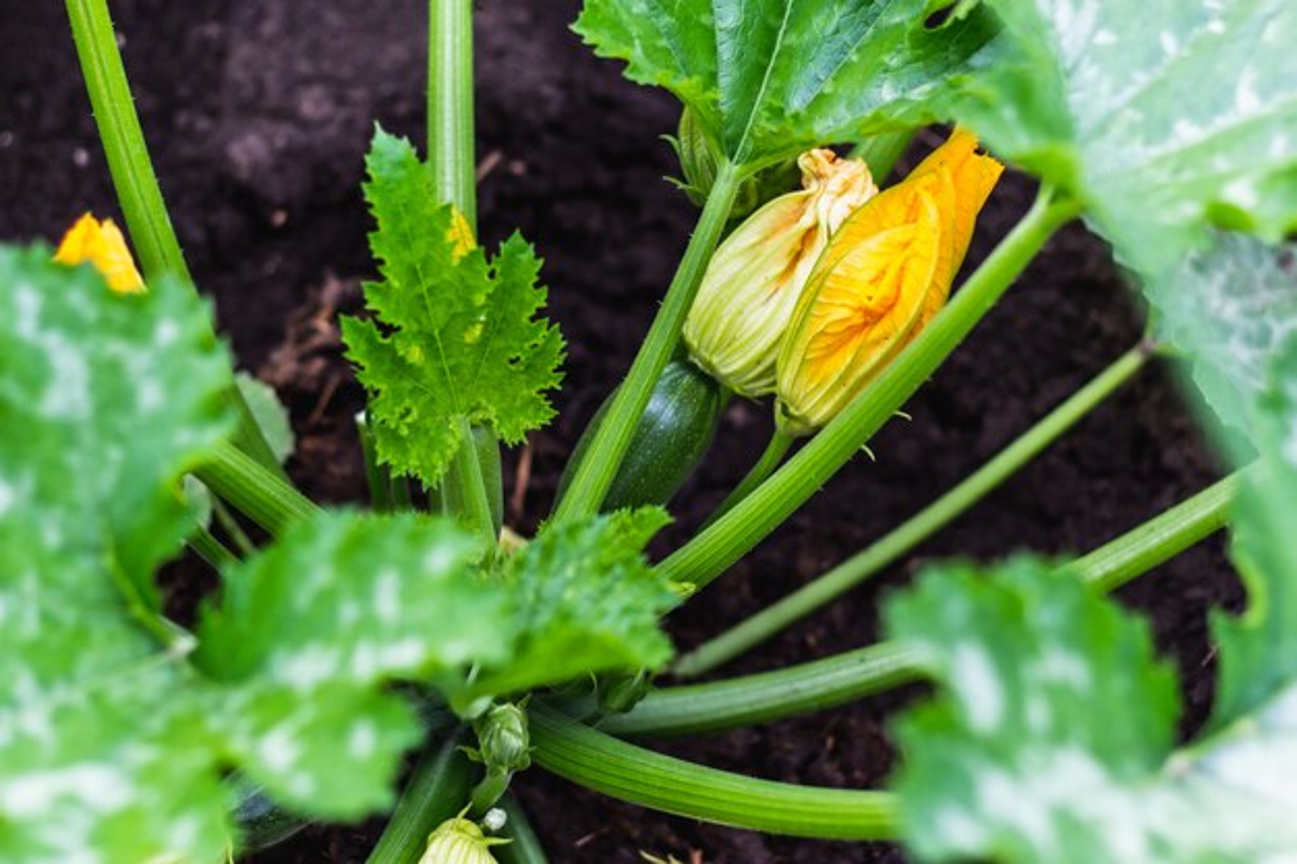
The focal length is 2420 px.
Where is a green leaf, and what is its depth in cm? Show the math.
Position in the image: (446, 326)
Edges: (400, 139), (446, 467)
Span in pixels = √((446 - 400)² + (467 - 139)²) = 331 px
True span ≈ 10.8 cm
Distance = focal length · true span / span in pixels = 2420 · 10.8 / 331 = 79.0 cm
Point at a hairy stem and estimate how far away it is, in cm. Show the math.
Position in the image: (894, 655)
Edges: (608, 730), (1235, 494)
Span in pixels = √((1235 - 608)² + (730 - 494)²) = 670 px
True span ≈ 24.5 cm
Distance = focal length · true span / span in pixels = 2420 · 24.5 / 670 = 88.5 cm
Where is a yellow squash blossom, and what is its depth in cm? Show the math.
Position in the image: (881, 282)
Edges: (784, 423), (976, 141)
Span in pixels = √((976 - 784)² + (423 - 141)²) = 341 px
True span ≈ 11.6 cm
Distance = focal length · true span / span in pixels = 2420 · 11.6 / 341 = 82.3 cm
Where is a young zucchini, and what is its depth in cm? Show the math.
Position in the image: (661, 438)
Edges: (601, 508), (711, 378)
Span in pixels = √((711 - 601)² + (508 - 378)²) = 170 px
True span ≈ 6.3 cm
Distance = focal length · true span / span in pixels = 2420 · 6.3 / 170 = 89.7 cm
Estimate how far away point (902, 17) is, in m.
0.820
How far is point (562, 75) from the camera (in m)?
1.131
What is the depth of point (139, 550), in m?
0.680
